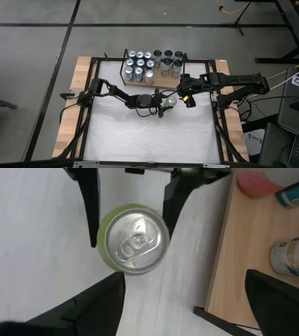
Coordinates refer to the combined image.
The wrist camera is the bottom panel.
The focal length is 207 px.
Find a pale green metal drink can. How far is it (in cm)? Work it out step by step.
Position in the image: (133, 239)
Edge pixels: (100, 229), (167, 249)
Size in the image = √((167 − 100)² + (249 − 229)²) = 70 px
True size ≈ 6.2 cm
Depth = focal length × true size / size in the image = 207 × 6.2 / 70 = 18.3 cm
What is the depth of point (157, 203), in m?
0.335
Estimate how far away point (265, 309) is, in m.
0.090
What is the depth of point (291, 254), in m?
0.281
